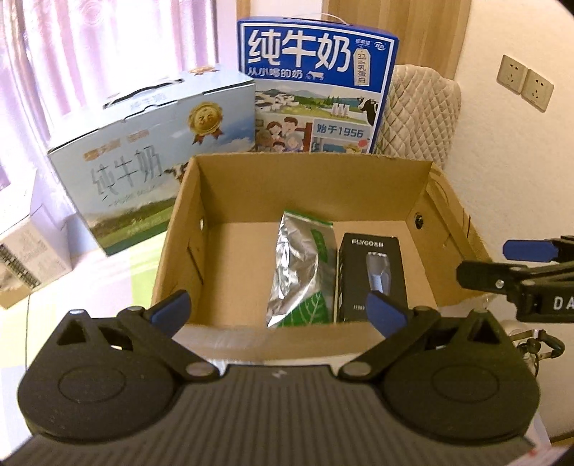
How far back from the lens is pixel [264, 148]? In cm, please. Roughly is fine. 44 cm.
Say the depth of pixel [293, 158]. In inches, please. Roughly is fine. 13 in.
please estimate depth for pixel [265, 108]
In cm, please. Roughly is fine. 38 cm.
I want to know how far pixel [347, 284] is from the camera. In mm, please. 294 mm.
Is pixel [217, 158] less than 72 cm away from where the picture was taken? Yes.
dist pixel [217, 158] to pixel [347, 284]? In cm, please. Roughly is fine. 21 cm.
